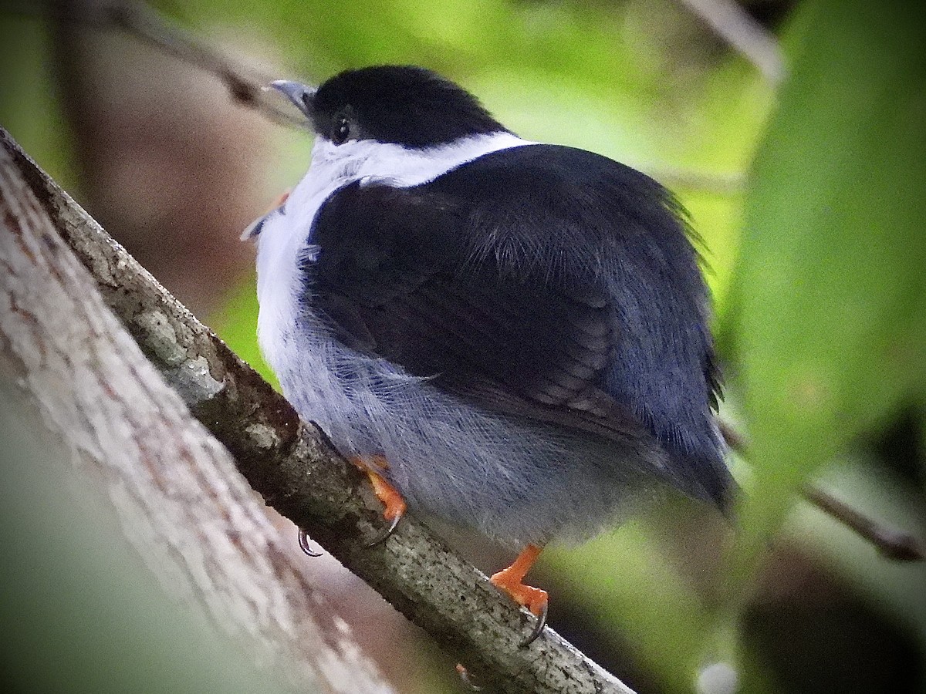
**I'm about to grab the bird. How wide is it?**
Approximately 0.059 m.

